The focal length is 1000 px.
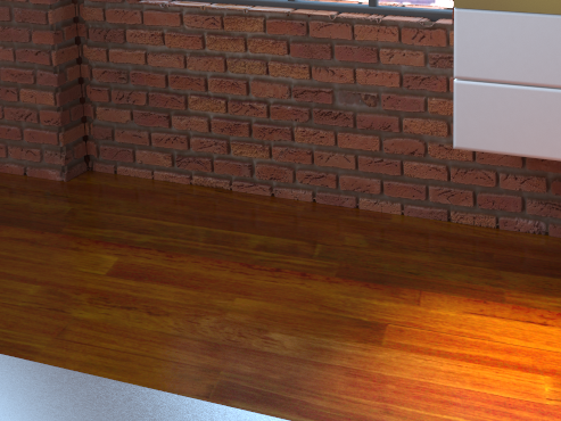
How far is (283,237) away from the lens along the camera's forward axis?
3413mm

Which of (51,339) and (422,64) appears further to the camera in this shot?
(422,64)

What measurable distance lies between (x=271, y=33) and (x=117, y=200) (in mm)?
846

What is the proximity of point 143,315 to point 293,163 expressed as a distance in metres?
0.94

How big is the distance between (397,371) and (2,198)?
6.12ft

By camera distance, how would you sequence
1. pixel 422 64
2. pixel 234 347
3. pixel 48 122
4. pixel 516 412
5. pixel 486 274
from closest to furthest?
pixel 516 412 < pixel 234 347 < pixel 486 274 < pixel 422 64 < pixel 48 122

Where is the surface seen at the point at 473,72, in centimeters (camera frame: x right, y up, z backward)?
(56, 39, -286)

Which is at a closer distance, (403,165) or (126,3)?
(403,165)

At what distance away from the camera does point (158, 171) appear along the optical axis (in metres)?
3.96

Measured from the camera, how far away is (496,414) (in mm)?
2425

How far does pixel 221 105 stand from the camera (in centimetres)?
372

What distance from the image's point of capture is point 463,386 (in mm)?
2542

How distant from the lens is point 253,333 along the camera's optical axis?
2.84 meters

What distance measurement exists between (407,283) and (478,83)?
640 millimetres

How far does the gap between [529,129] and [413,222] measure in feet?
2.39

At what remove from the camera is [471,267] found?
3126mm

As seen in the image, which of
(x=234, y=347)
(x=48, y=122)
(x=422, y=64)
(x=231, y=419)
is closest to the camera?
(x=231, y=419)

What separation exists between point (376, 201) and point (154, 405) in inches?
106

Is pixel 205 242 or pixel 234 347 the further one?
pixel 205 242

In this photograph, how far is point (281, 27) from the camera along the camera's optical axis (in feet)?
11.4

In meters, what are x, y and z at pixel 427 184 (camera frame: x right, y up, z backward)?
(0.50, 0.08, -3.45)

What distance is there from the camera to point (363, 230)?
3427 mm

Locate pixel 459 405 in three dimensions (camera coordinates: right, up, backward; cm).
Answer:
(43, -46, -247)
